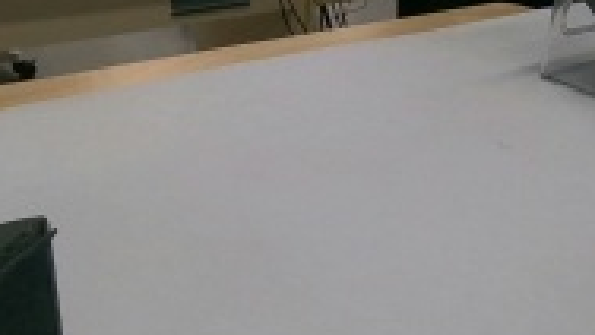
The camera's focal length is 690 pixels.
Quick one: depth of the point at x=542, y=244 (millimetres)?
roughly 300 mm
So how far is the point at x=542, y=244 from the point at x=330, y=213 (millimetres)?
roughly 96 mm
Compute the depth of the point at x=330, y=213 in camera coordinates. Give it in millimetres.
roughly 318 mm
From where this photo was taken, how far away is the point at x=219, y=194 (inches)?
roughly 13.0 in
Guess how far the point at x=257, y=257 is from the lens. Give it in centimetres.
roughly 28.4 cm
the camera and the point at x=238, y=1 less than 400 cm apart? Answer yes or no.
yes
